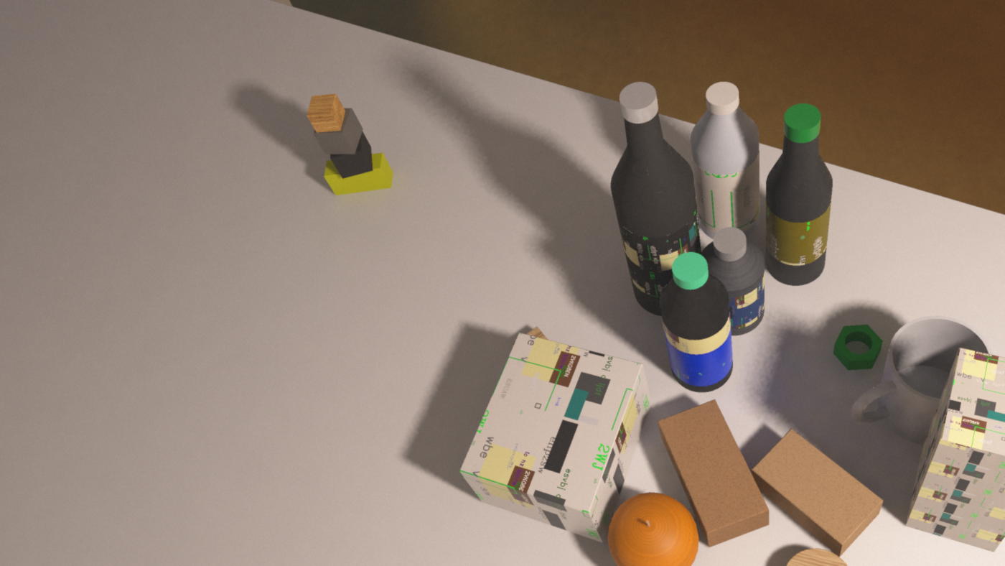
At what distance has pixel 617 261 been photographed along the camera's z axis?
104.6 centimetres

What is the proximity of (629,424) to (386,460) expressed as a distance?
0.267 metres

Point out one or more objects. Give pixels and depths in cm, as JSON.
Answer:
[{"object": "block", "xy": [342, 137], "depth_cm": 109.1}, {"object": "bottle", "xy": [739, 276], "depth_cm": 88.5}]

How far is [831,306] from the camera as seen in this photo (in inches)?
37.71

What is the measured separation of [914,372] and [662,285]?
0.253 meters

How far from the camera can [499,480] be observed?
0.848 metres

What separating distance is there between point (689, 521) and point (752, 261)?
250 millimetres

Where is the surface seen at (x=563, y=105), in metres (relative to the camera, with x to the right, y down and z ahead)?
(0.077, -0.224, 1.187)

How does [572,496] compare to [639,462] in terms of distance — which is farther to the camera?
[639,462]

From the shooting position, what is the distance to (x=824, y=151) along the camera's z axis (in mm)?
2061

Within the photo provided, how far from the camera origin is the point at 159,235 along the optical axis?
123.3 cm

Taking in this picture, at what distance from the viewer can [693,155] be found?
942 millimetres

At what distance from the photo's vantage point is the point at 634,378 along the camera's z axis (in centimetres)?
87.0

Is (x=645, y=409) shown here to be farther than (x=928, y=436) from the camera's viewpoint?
Yes

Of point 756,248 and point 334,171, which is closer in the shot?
point 756,248

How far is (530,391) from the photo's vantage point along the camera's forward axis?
88.8 cm

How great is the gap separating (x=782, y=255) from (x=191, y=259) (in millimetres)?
725

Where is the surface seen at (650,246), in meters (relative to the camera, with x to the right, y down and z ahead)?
(0.140, -0.034, 0.886)
